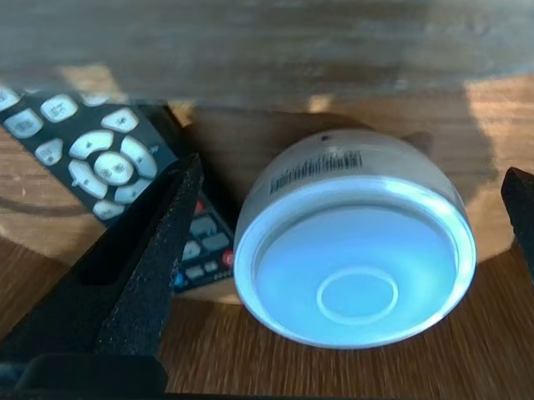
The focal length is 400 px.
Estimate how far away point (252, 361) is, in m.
0.19
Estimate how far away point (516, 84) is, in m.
0.15
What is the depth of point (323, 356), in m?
0.19
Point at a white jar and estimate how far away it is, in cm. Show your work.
Pixel: (353, 266)
Edges: (234, 239), (473, 239)
Apparent span = 473 - 234 = 239 px
True span ≈ 7.2 cm
Depth = focal length × true span / apparent span = 400 × 7.2 / 239 = 12.1 cm
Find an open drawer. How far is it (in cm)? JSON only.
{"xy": [510, 340], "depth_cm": 16.5}
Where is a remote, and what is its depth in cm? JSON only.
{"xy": [99, 163], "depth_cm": 14.4}
